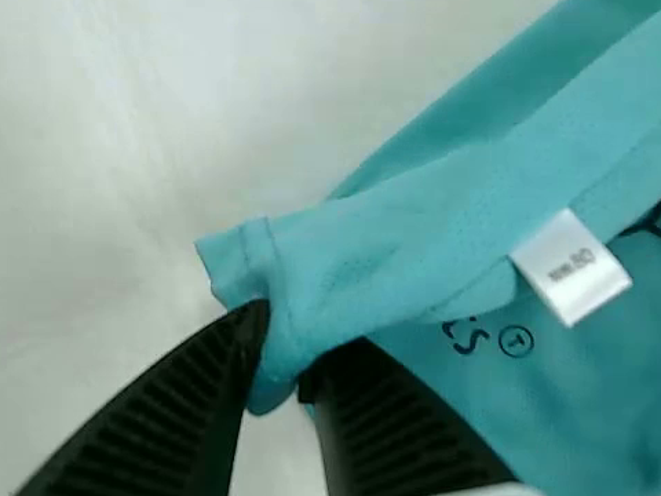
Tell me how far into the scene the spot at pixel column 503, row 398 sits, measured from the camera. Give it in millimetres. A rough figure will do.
From where the picture was taken, the spot at pixel column 503, row 398 is about 221 millimetres away.

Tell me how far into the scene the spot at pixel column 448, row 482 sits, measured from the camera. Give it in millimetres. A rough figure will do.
From where the picture was taken, the spot at pixel column 448, row 482 is about 86 millimetres away.

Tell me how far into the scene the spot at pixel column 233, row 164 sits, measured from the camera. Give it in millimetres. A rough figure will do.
From where the picture was taken, the spot at pixel column 233, row 164 is about 238 millimetres away.

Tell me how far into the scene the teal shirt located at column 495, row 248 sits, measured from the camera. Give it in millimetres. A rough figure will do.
From where the picture was taken, the teal shirt located at column 495, row 248 is about 121 millimetres away.

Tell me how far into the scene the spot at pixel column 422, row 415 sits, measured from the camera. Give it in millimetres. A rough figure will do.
From where the picture was taken, the spot at pixel column 422, row 415 is about 99 millimetres away.

